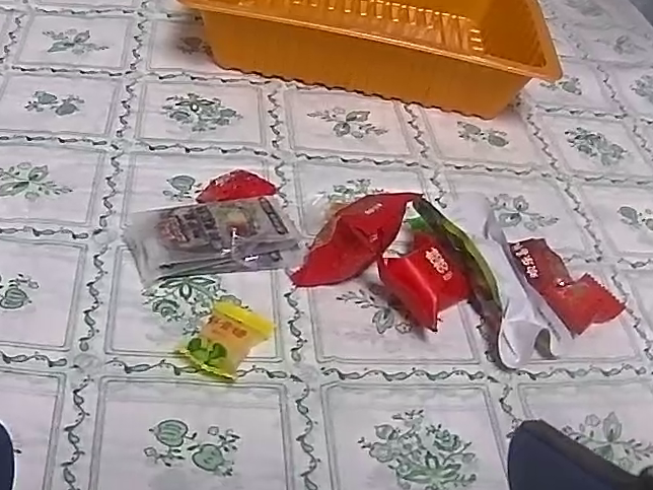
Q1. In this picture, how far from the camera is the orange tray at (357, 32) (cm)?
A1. 48.7 cm

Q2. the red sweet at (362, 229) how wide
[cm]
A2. 3.1 cm

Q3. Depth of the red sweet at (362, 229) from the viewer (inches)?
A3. 14.5 in

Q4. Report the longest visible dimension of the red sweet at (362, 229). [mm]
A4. 69 mm

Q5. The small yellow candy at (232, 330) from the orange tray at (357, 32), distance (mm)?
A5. 236 mm

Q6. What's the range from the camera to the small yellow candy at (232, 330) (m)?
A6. 0.355 m

